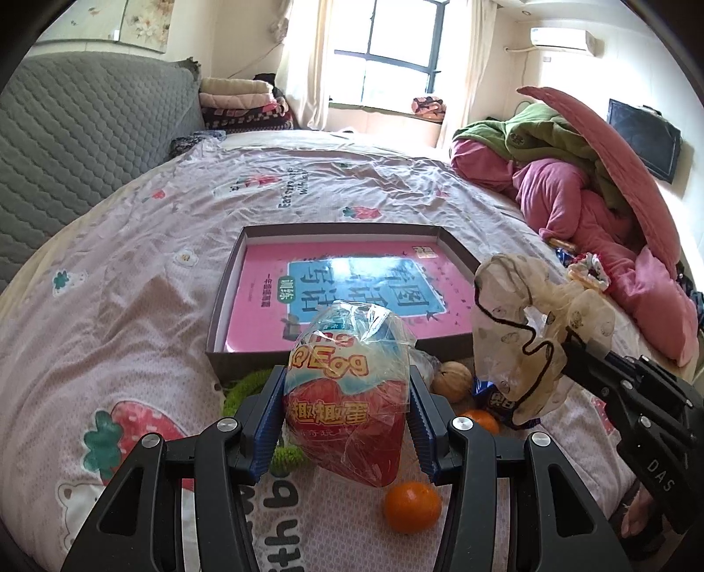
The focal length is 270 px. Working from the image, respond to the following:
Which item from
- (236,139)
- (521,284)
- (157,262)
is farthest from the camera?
(236,139)

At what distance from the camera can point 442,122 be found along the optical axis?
244.4cm

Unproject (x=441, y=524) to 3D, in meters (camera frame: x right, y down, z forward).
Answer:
(0.062, 0.148, 0.127)

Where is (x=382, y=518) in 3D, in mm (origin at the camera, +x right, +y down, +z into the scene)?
(22, 139, 133)

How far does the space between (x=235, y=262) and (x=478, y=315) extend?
268 millimetres

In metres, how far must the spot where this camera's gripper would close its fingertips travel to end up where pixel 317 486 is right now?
0.087

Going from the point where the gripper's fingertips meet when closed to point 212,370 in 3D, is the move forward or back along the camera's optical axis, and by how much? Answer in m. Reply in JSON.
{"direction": "forward", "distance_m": 0.072}

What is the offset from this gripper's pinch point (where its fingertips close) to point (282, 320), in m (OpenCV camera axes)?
(-0.063, -0.016, 0.127)

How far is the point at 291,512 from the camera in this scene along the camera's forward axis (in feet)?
0.427

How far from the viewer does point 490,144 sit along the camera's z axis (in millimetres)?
790

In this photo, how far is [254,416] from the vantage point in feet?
0.267

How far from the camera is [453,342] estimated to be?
0.723ft

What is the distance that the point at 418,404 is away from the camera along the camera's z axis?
0.291 ft

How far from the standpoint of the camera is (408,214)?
51.5 centimetres

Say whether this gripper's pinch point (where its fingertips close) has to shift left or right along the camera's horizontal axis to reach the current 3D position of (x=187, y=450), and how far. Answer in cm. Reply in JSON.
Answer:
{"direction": "left", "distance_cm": 4.9}

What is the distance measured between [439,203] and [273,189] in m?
0.367

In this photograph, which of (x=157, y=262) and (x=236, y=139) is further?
(x=236, y=139)

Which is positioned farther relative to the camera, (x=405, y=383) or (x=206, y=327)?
(x=206, y=327)

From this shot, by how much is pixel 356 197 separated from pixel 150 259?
403 mm

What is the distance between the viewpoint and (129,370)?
179mm

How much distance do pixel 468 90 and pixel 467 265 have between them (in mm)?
3007

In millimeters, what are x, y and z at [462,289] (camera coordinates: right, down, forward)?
(143, -15, 320)

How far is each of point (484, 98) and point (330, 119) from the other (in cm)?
181.3

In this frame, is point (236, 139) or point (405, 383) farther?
point (236, 139)

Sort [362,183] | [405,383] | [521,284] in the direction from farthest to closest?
[362,183], [521,284], [405,383]

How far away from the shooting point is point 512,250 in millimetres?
453

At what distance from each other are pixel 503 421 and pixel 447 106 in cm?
328.2
